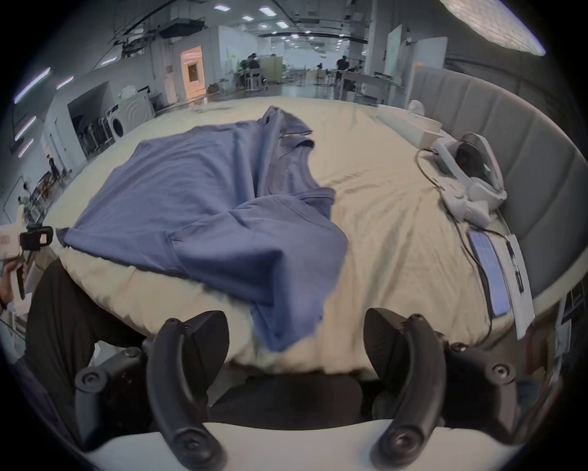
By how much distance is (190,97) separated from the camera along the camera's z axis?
4513 millimetres

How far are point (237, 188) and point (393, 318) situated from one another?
0.787ft

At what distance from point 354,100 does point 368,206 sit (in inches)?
154.99

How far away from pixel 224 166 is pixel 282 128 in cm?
17.8

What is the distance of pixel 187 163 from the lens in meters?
0.292

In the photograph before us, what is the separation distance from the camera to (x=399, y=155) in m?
0.356

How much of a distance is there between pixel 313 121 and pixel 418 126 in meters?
0.345

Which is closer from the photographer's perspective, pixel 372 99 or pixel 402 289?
pixel 402 289

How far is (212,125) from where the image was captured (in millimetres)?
433

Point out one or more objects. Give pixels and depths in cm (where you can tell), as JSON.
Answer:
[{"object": "shirt", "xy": [207, 197], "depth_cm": 21.9}, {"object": "phone", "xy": [487, 271]}, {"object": "white headset", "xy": [470, 172]}, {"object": "grey padded headboard", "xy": [509, 128]}]

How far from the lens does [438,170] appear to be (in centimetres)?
33.8

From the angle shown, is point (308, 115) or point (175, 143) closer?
point (175, 143)

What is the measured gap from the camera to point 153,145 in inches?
15.17

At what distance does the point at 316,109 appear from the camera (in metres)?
0.572

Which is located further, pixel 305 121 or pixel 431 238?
pixel 305 121

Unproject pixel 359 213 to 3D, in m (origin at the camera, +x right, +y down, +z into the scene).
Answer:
(0.088, -0.029, 0.224)

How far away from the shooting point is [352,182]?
0.875 feet

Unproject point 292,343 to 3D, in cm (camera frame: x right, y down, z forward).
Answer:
(-0.1, 8.7, 12.4)
